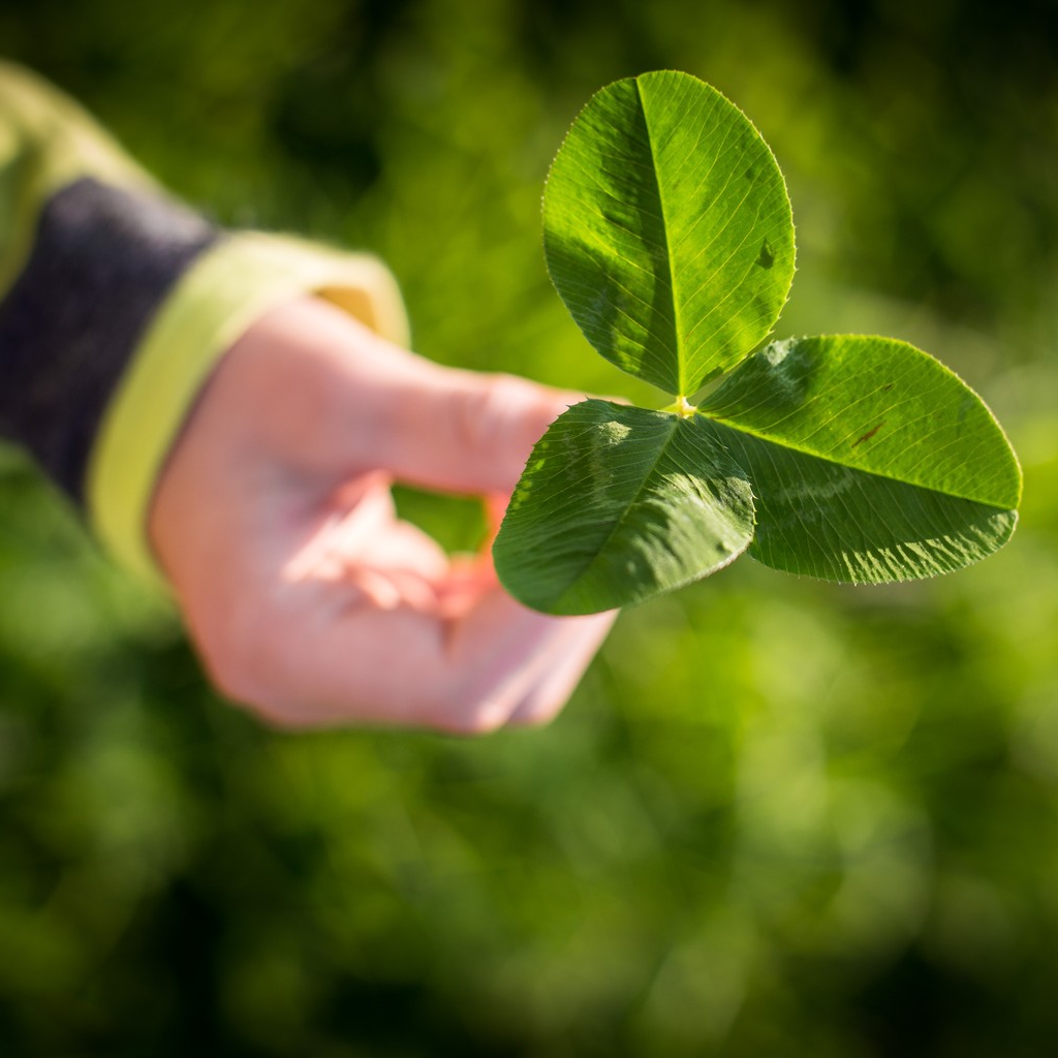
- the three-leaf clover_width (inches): 2.5
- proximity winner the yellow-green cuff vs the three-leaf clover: three-leaf clover
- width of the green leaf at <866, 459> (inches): 1.2
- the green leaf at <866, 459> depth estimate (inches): 7.2
